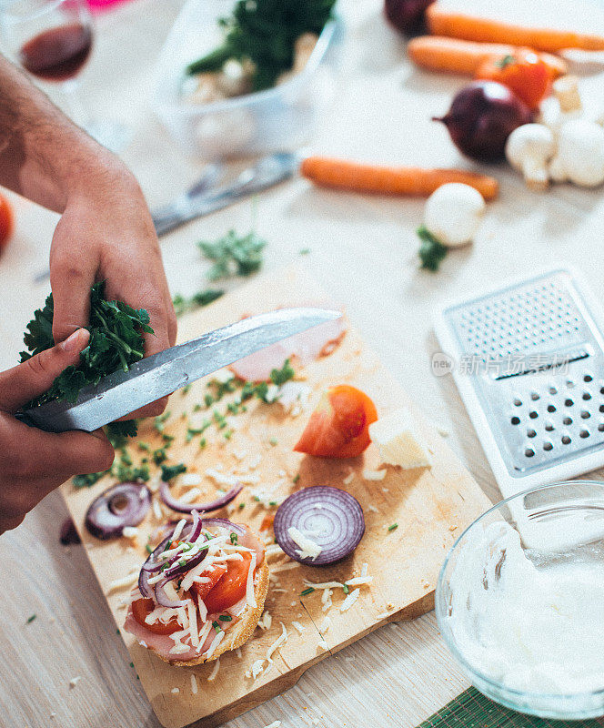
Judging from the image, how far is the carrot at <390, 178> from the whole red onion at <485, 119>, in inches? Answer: Approx. 3.7 inches.
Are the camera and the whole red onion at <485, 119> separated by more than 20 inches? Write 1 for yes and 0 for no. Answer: 1
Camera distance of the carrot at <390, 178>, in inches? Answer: Approx. 34.0 inches.
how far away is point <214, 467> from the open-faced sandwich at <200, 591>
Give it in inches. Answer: Approx. 5.5 inches.
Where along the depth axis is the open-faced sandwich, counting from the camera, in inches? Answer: Approx. 22.9 inches.
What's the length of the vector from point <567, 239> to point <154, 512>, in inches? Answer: Approx. 14.8 inches.
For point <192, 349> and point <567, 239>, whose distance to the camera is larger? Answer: Point <567, 239>.
